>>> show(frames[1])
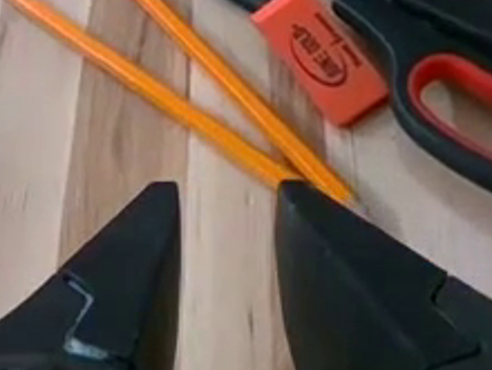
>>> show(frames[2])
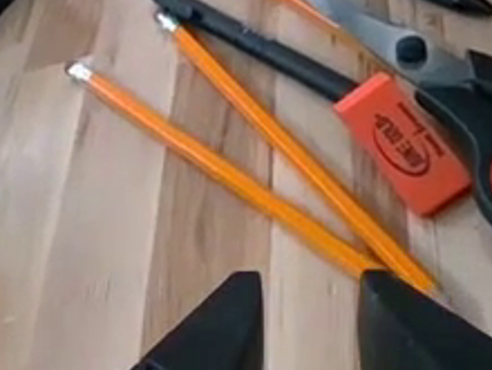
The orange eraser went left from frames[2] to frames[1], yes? yes
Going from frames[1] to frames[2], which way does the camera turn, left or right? left
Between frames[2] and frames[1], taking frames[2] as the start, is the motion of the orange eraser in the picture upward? yes
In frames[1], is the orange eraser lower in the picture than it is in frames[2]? no
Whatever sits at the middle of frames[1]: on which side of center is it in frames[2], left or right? right
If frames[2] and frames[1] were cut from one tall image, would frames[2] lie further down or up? up
